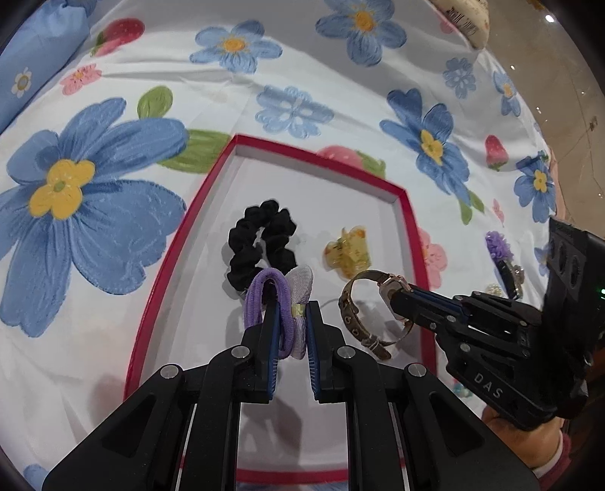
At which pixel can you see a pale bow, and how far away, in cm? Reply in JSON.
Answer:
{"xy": [302, 286], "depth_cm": 12.1}

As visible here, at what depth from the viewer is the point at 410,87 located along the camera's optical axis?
340mm

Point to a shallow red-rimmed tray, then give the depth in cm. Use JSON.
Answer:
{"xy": [411, 227], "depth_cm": 23.1}

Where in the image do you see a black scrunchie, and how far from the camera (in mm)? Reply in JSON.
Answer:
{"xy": [260, 241], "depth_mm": 181}

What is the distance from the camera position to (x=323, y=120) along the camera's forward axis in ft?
0.979

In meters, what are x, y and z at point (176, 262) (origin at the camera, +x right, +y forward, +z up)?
(-0.082, 0.152, -0.010)

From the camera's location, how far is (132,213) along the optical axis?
0.511 ft

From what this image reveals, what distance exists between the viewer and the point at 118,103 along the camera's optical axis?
19.2cm

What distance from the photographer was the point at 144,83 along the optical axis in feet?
0.705

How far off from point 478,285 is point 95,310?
43.9cm

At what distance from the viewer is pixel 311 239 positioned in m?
0.210

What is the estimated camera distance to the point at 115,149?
0.562 ft

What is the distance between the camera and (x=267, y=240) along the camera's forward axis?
17.6 cm

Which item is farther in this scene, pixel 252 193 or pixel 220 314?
pixel 252 193

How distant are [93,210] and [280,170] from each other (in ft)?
0.634

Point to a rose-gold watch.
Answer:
(362, 313)

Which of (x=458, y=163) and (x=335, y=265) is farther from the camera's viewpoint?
(x=458, y=163)

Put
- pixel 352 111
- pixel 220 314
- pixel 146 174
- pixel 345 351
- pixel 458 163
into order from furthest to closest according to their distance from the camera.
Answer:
pixel 458 163, pixel 352 111, pixel 146 174, pixel 220 314, pixel 345 351

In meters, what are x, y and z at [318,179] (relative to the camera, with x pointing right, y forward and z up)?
(0.030, 0.254, 0.078)

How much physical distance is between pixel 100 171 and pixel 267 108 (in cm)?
22.8

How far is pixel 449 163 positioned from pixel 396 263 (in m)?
0.370

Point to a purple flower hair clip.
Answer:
[501,247]
